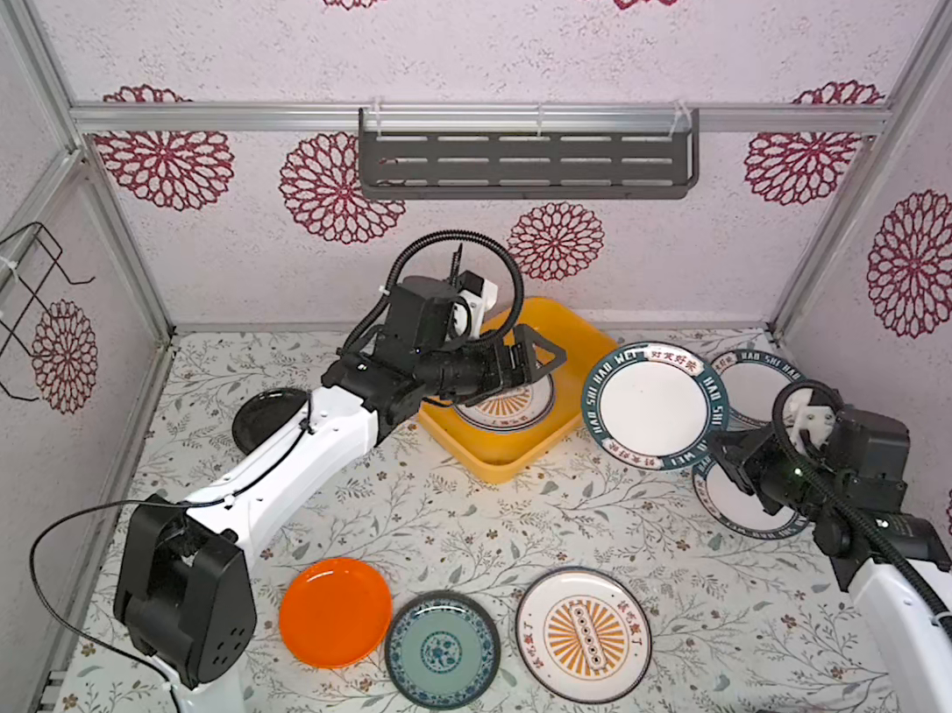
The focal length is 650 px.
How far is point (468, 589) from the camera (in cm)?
91.4
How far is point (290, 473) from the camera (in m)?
0.52
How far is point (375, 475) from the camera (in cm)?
103.8
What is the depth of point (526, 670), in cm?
83.1
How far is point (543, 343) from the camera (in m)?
0.73
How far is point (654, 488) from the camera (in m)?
1.03
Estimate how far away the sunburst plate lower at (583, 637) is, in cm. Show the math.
Opposite edges: (515, 637), (651, 637)
Real size ≈ 18.0 cm
Size in the image = 651 - 515 = 136 px
Distance = focal length * real size / size in the image = 650 * 18.0 / 136 = 86.0 cm
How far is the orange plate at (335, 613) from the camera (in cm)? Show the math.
Opposite edges: (308, 563), (362, 663)
Real size ≈ 15.5 cm
Size in the image = sqrt((362 - 308)^2 + (663 - 563)^2) = 114 px
Distance = focal length * real size / size in the image = 650 * 15.5 / 114 = 88.4 cm
